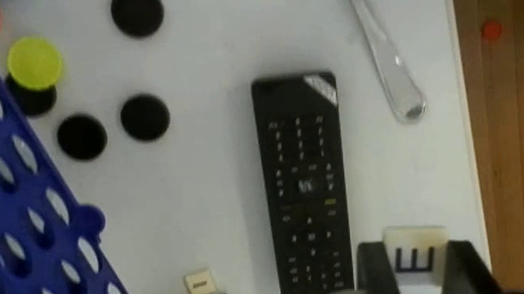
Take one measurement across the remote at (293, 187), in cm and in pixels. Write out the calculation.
True size ~ 5.3 cm
Edge pixels: (266, 191), (344, 181)
Apparent size = sqrt((344 - 266)**2 + (191 - 181)**2) = 79 px
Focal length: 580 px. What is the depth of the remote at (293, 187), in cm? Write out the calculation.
Depth = focal length * true size / apparent size = 580 * 5.3 / 79 = 38.9 cm
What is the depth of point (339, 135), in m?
0.378
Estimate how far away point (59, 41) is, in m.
0.372
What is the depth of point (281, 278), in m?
0.420
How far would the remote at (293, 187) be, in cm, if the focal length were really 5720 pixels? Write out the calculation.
Depth = focal length * true size / apparent size = 5720 * 5.3 / 79 = 383.7 cm
